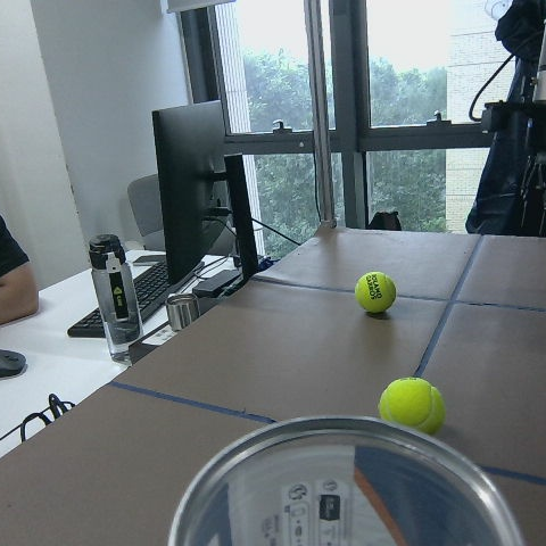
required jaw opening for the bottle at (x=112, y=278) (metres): 0.065
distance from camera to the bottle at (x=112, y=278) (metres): 0.951
